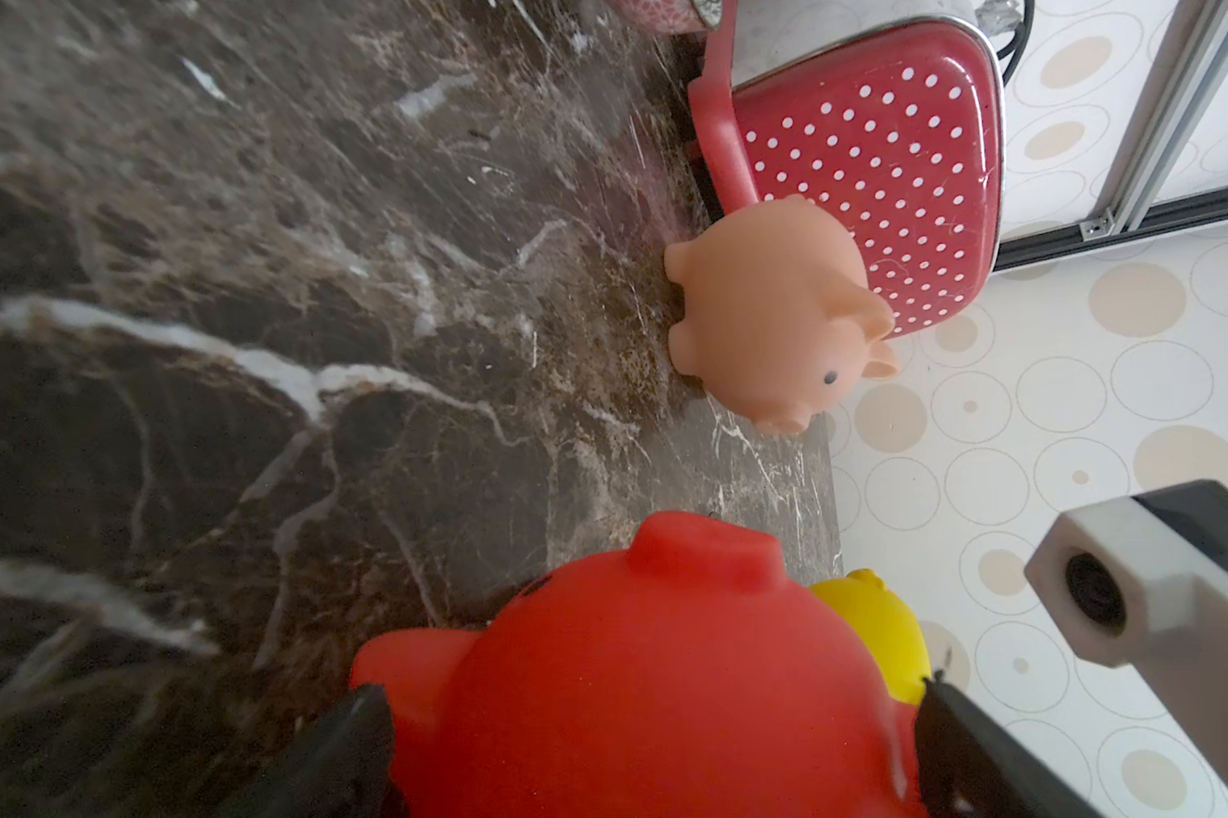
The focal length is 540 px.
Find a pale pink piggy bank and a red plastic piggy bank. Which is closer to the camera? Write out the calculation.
Pale pink piggy bank: pixel (782, 330), depth ~ 26.5 cm
Red plastic piggy bank: pixel (664, 731), depth ~ 8.1 cm
Compare the depths: 8.1 < 26.5
Closer: red plastic piggy bank
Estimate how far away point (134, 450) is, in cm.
8.7
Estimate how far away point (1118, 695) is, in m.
0.67
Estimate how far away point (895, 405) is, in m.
0.87
